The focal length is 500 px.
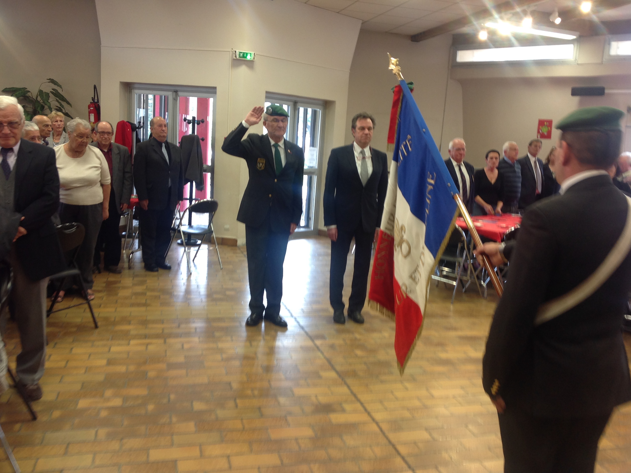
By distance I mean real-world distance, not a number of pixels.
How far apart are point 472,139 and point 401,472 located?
8623 mm

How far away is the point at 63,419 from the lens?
2.66 metres

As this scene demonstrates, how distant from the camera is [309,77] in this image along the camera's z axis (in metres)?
7.86

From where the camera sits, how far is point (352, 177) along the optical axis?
13.6 ft

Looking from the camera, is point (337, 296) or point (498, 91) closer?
point (337, 296)

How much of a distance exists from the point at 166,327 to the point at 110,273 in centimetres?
190

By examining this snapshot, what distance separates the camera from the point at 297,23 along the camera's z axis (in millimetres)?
7481

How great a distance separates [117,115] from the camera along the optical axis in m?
7.37

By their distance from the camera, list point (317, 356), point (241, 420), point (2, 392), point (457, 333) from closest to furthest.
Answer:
point (2, 392)
point (241, 420)
point (317, 356)
point (457, 333)

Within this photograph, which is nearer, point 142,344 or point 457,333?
point 142,344

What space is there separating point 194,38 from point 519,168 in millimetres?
4815

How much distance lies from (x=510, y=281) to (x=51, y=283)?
4305 millimetres

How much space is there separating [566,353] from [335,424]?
1642 millimetres

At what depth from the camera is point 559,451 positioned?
60.2 inches

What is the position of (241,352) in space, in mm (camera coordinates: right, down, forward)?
(-546, 855, 3684)

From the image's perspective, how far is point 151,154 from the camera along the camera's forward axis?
18.4 ft

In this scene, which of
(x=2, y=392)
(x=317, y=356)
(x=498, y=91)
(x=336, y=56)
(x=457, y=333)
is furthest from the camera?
(x=498, y=91)

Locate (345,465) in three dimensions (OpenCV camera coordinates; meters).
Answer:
(0.15, 1.11, 2.41)

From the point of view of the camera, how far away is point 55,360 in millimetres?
3383

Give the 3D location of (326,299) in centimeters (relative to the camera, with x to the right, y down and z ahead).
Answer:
(11, 65, 516)

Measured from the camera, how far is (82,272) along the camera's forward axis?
469 centimetres

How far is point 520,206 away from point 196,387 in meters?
5.52

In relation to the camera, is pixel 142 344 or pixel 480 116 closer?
pixel 142 344
